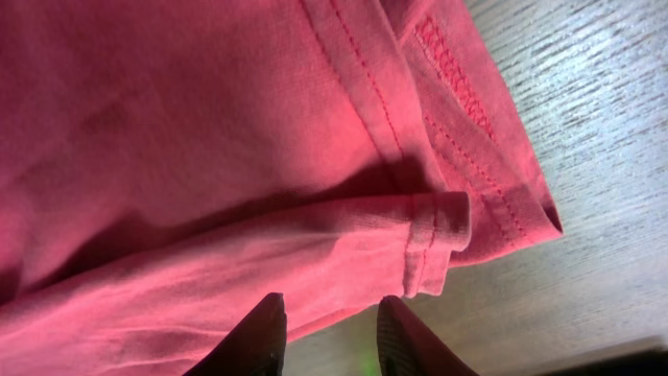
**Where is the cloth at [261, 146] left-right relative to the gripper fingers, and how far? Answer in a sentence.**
The left-right offset of the cloth with respect to the end effector is 2 centimeters to the left.

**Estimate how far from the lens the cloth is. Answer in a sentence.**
Measured from the camera, the cloth is 10 centimeters away.

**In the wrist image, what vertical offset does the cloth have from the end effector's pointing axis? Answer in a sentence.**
In the tool frame, the up-or-down offset from the tool line to the cloth is 4 centimeters up.

